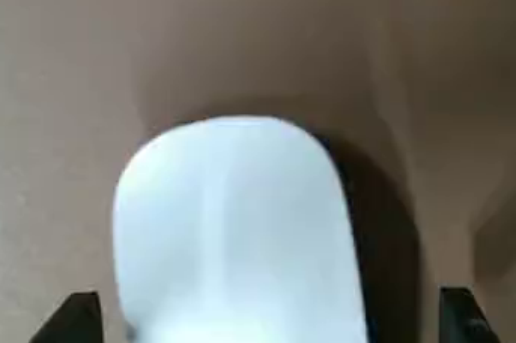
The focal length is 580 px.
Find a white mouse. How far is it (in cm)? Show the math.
Pixel: (236, 271)
Endpoints: (122, 309), (359, 275)
Size in the image = √((359 − 122)² + (309 − 275)²) = 239 px
Real size ≈ 5.8 cm
Distance = focal length × real size ÷ size in the image = 580 × 5.8 ÷ 239 = 14.1 cm
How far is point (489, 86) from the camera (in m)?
0.15
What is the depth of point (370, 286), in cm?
15.9
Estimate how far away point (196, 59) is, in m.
0.15
